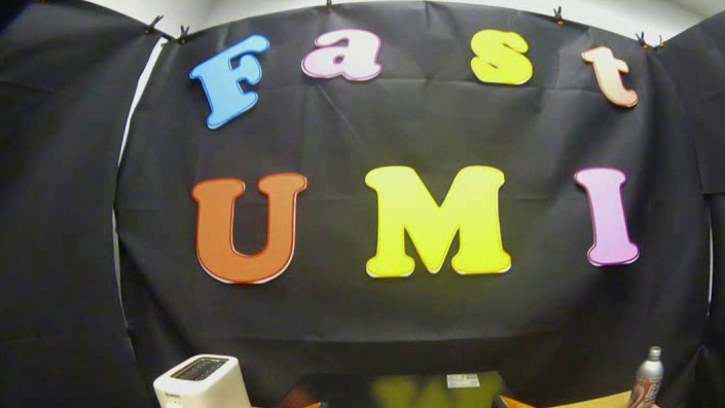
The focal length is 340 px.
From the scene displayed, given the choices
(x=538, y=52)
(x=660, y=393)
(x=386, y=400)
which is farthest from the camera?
(x=538, y=52)

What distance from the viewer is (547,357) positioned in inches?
22.85

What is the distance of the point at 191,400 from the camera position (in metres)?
0.386

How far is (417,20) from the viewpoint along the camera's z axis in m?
0.857

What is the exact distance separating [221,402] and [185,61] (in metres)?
1.093

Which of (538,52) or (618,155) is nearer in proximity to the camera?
(618,155)

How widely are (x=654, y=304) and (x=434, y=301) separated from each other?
59.8cm

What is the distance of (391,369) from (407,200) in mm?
424

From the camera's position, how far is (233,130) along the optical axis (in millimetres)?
822

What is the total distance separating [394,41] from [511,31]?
36.9cm

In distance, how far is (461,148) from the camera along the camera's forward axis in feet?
2.477

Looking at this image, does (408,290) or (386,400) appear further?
(408,290)

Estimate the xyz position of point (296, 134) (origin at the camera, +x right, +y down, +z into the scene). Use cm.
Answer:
(-16.6, -20.1, 79.7)

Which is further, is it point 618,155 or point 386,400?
point 618,155

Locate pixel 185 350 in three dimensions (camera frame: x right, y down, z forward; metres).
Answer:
(-0.477, 0.392, 0.681)

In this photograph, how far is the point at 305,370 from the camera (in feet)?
2.085

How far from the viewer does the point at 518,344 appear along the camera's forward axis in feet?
1.958

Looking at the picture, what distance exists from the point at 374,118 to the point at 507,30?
1.843 feet

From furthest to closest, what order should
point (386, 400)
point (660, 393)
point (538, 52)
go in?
1. point (538, 52)
2. point (660, 393)
3. point (386, 400)

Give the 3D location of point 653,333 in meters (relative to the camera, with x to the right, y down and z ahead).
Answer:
(0.741, 0.338, 0.529)

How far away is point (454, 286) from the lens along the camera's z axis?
0.654 m

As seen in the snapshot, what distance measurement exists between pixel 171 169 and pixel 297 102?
0.393 m

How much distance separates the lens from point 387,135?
777 mm
